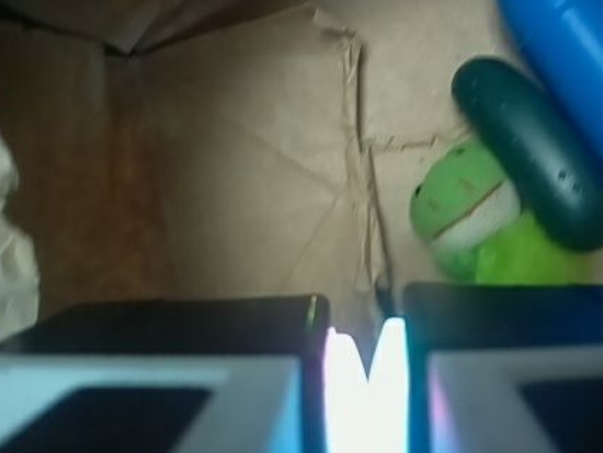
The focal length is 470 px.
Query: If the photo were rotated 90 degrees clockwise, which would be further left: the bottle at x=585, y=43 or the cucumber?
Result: the cucumber
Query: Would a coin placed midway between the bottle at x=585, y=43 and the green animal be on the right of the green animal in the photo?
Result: yes
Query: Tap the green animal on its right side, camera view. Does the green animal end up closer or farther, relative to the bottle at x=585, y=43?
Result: farther
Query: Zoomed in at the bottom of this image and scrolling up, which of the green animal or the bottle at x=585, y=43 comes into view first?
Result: the green animal
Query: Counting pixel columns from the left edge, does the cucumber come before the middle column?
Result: no
